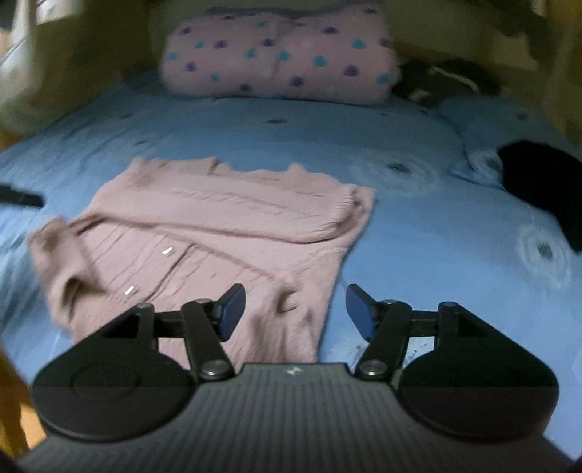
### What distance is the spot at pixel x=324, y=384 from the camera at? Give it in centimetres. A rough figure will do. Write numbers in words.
five centimetres

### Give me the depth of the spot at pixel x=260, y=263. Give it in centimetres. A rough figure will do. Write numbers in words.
twenty-eight centimetres

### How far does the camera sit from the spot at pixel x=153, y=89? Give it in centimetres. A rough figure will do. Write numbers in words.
one hundred eighteen centimetres

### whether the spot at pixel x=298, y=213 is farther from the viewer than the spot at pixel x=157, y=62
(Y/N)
N

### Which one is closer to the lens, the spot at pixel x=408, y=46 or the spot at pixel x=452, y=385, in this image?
the spot at pixel x=452, y=385

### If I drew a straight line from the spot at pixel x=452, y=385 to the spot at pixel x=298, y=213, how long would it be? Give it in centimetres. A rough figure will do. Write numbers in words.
thirty-one centimetres

